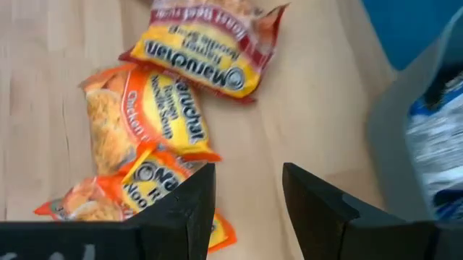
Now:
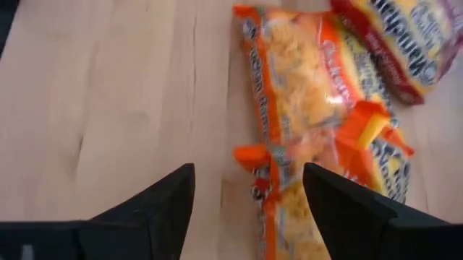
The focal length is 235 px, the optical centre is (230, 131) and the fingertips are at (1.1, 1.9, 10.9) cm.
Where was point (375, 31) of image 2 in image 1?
[166, 68]
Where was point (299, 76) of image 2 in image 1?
[104, 131]
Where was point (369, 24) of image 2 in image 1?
[157, 65]
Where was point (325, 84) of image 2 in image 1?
[123, 131]
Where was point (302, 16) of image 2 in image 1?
[113, 78]
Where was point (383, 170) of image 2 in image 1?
[133, 195]
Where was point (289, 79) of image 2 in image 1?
[98, 135]
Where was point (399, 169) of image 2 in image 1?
[157, 188]
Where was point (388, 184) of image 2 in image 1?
[141, 203]
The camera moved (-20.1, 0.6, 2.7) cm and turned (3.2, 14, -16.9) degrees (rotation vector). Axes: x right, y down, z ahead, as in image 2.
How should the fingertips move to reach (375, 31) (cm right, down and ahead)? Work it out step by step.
In image 1: (166, 68)
Lens distortion: small
Corrected for the turn = (166, 68) rotated by (-3.2, -14, 16.9) degrees = (123, 51)
Parallax in x = 123 - 375 = -252 px
Pixels from centre = 123 - 230 = -107 px
Depth = (focal length * move right - pixels from centre * move ahead) / parallax = (235 * (-20.1) - (-107) * 2.7) / (-252) = (-4723.5 - (-288.9)) / (-252) = -4434.6 / (-252) = 17.6 cm
Right of the camera: about 11.0 cm
Down from the camera: about -7.6 cm
From the fingertips = (right, down, depth) - fingertips = (11.0, -7.6, 17.6) - (1.1, 1.9, 10.9) = (9.9, -9.5, 6.7) cm
Between the fingers? no
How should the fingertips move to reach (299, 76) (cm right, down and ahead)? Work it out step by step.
In image 1: (104, 131)
Lens distortion: small
Corrected for the turn = (104, 131) rotated by (-3.2, -14, 16.9) degrees = (23, 92)
Parallax in x = 23 - 299 = -276 px
Pixels from centre = 23 - 230 = -207 px
Depth = (focal length * move right - pixels from centre * move ahead) / parallax = (235 * (-20.1) - (-207) * 2.7) / (-276) = (-4723.5 - (-558.9)) / (-276) = -4164.6 / (-276) = 15.1 cm
Right of the camera = (x - centre x) * depth / focal length = (299 - 230) * 15.1 / 235 = 4.4 cm
Down from the camera = (y - centre y) * depth / focal length = (76 - 131) * 15.1 / 235 = -3.5 cm
From the fingertips = (right, down, depth) - fingertips = (4.4, -3.5, 15.1) - (1.1, 1.9, 10.9) = (3.3, -5.4, 4.2) cm
Between the fingers? no
